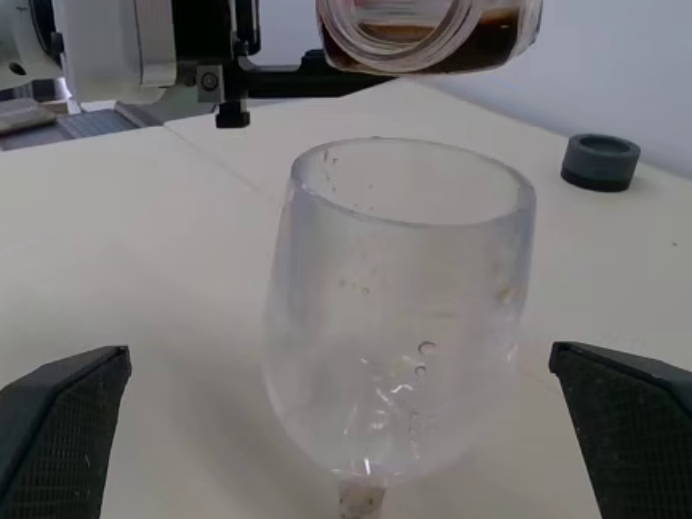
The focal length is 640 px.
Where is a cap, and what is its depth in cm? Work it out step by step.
Pixel: (601, 162)
Endpoints: (566, 155), (633, 171)
Size in the image = sqrt((633 - 566)^2 + (171 - 155)^2) = 69 px
True size: about 5.8 cm
Distance from the camera = focal length * true size / size in the image = 640 * 5.8 / 69 = 53.8 cm
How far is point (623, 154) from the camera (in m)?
0.551
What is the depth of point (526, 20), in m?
0.152
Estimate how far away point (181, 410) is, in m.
0.325
